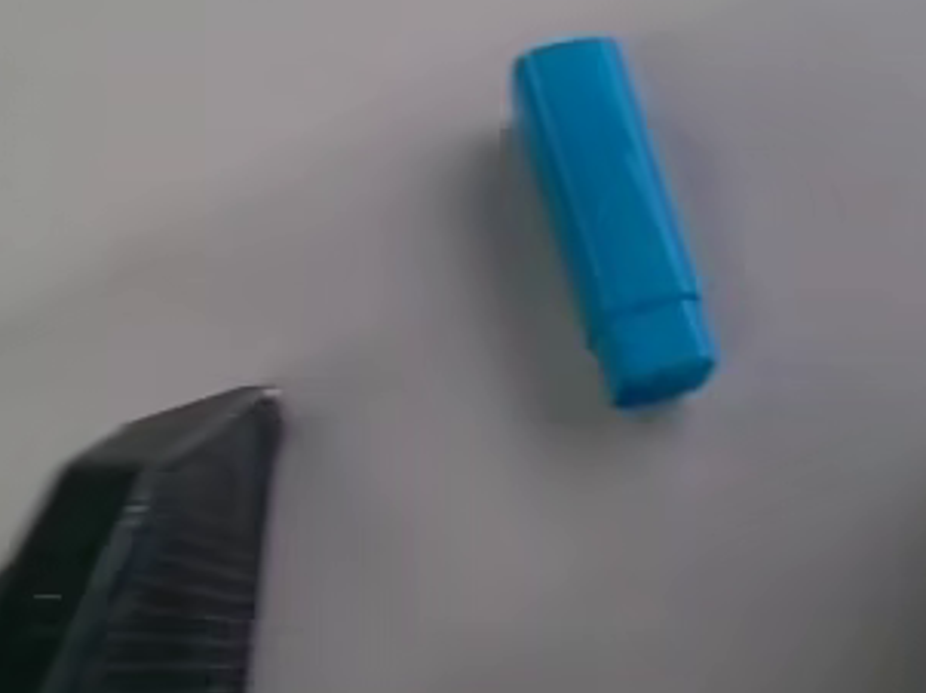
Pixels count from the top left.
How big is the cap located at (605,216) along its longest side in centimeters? Roughly 3.5 cm.
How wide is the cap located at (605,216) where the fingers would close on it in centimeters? Around 1.1 cm, I'd say.
